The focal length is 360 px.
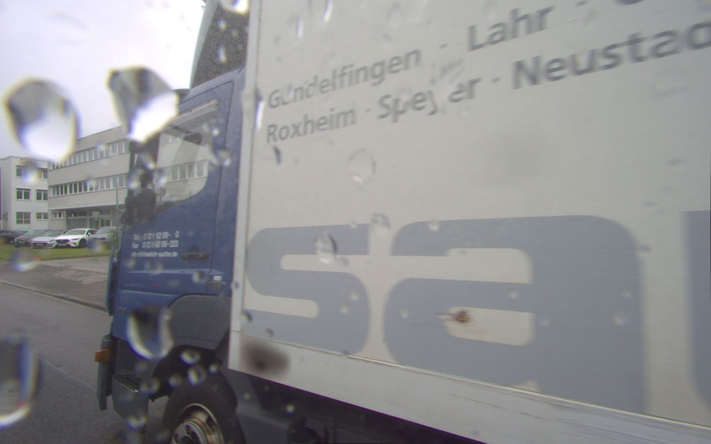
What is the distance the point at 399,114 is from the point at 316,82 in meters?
0.31

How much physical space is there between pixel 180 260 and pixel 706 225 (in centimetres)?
234

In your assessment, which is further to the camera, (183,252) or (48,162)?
(48,162)

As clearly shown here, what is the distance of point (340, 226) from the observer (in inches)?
64.5

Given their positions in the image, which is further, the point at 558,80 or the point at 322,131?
the point at 322,131

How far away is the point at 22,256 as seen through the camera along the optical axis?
18.5 meters

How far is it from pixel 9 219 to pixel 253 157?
81362 mm

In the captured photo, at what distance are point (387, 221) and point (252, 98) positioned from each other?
0.82 m

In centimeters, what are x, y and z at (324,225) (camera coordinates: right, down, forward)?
(-14, -2, 168)

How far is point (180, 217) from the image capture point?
7.30 ft

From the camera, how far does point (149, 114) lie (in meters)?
2.29

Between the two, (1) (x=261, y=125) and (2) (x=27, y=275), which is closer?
(1) (x=261, y=125)

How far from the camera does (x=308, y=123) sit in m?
1.30

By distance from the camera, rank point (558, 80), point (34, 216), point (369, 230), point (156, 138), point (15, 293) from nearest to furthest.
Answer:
1. point (558, 80)
2. point (369, 230)
3. point (156, 138)
4. point (15, 293)
5. point (34, 216)

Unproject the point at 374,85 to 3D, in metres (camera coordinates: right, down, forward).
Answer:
(0.07, -0.50, 1.31)

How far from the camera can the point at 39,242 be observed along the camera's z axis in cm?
2696

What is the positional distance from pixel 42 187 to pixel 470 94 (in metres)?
81.0

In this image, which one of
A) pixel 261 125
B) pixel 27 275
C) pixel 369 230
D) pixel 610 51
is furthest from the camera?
pixel 27 275

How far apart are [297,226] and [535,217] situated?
32.5 inches

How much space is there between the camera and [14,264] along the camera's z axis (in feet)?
52.9

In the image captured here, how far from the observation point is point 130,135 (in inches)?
89.8

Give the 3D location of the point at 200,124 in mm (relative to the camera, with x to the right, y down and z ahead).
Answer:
(-1133, -730, 2650)

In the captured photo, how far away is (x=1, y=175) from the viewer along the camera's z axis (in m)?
61.0
